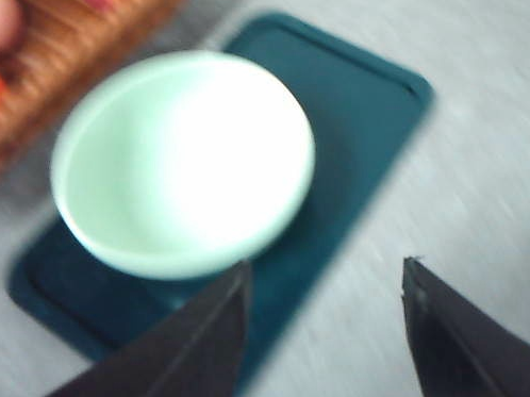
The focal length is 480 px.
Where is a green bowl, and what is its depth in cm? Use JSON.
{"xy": [183, 161], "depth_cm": 31.3}
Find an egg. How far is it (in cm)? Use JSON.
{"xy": [1, 14], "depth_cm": 33.9}
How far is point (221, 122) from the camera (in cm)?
31.0
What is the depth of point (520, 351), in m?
0.081
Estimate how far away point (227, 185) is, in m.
0.308
